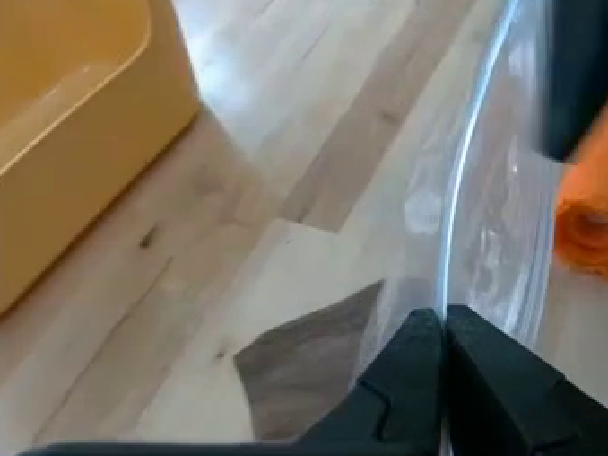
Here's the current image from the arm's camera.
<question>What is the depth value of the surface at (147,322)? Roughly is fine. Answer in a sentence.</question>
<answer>That's 328 millimeters.</answer>
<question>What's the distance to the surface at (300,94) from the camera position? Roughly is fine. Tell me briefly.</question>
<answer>Somewhere near 422 millimeters.</answer>
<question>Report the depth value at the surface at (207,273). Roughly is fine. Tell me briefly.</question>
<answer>Maybe 339 millimeters.</answer>
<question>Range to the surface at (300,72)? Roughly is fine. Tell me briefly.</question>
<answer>Approximately 438 millimeters.</answer>
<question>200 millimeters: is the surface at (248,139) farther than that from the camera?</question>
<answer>Yes</answer>
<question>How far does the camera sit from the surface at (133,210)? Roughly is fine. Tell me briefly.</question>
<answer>390 millimeters, roughly.</answer>
